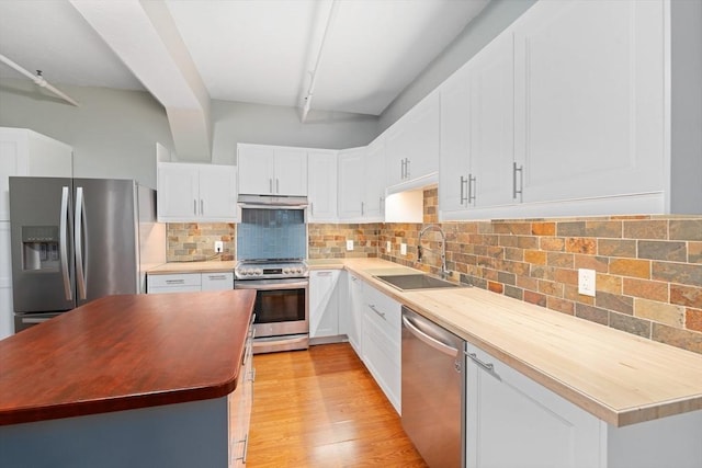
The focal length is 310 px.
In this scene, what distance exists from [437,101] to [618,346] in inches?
62.4

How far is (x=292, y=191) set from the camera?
359 centimetres

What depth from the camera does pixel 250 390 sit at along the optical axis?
6.08 ft

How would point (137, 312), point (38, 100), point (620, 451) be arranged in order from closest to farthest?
point (620, 451)
point (137, 312)
point (38, 100)

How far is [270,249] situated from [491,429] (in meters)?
3.12

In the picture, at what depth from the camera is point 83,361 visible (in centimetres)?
99

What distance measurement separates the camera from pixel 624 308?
126 cm

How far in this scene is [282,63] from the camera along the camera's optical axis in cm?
282

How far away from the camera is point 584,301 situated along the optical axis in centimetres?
142

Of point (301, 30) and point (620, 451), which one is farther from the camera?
point (301, 30)

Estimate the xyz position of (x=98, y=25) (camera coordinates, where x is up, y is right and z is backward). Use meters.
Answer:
(1.23, -1.49, -1.85)

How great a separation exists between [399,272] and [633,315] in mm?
1816

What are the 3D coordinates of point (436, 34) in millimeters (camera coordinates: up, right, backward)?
(1518, 646, -2379)

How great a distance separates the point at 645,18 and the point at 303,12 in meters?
1.95

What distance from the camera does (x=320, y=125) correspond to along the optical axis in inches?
158

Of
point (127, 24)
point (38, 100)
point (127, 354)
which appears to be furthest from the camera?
point (38, 100)

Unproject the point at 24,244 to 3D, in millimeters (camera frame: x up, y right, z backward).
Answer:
(-91, -2703, -2592)

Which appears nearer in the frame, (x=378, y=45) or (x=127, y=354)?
(x=127, y=354)

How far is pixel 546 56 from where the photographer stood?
1.20 metres

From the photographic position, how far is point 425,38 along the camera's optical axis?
2432 millimetres

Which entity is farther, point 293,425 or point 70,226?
point 70,226

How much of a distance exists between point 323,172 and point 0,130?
2.84m

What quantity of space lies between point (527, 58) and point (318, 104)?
9.37 ft
